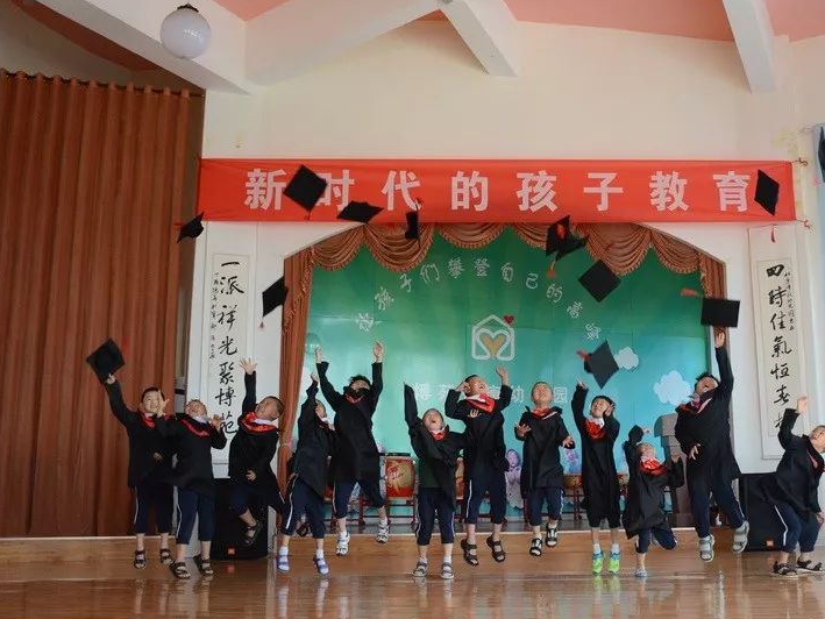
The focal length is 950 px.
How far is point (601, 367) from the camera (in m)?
6.035
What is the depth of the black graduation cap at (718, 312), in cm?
597.7
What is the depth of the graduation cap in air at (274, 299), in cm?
694.1
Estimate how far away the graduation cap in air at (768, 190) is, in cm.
782.8
